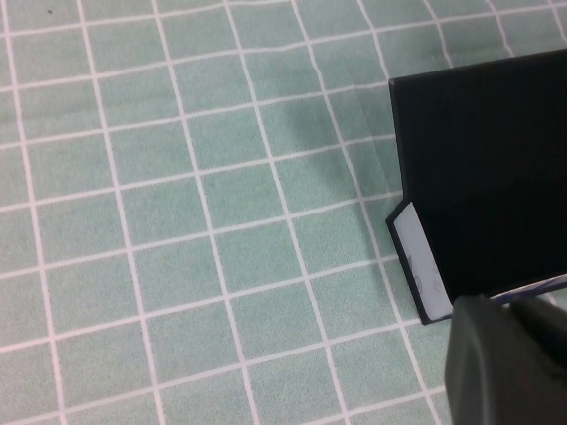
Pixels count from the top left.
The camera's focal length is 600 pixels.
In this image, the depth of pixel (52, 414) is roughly 295 mm.
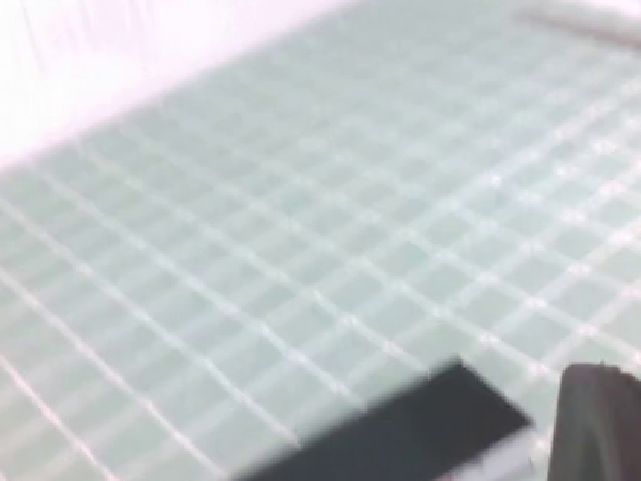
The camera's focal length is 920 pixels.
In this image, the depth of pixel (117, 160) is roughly 791 mm.
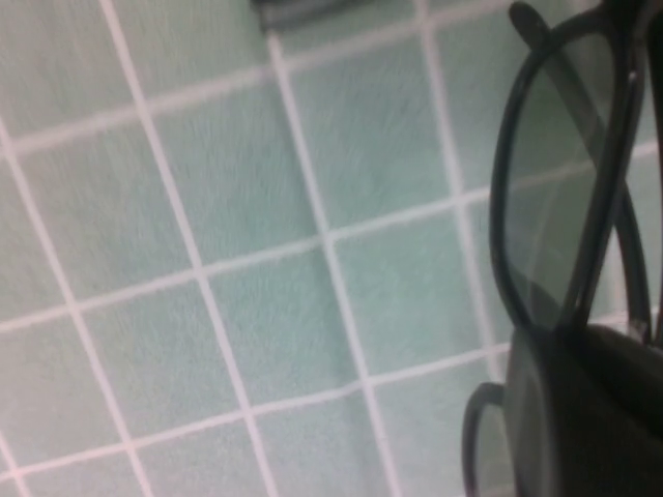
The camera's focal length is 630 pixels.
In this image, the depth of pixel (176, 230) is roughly 190 mm.
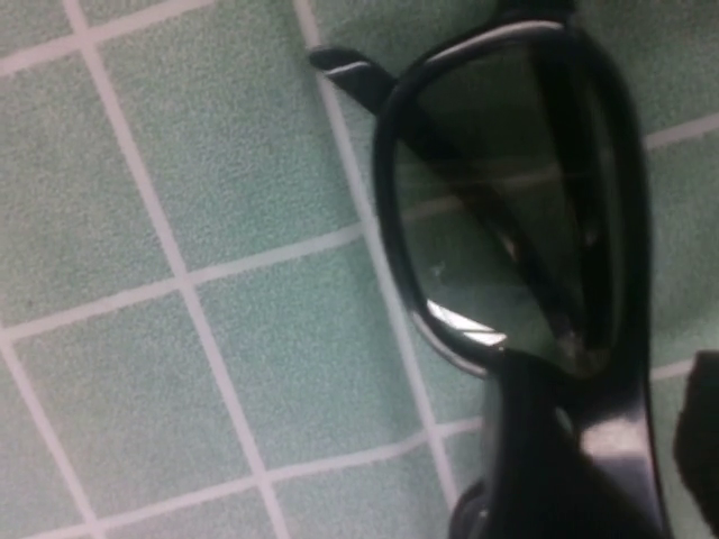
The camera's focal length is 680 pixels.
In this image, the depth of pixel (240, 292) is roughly 143 mm.
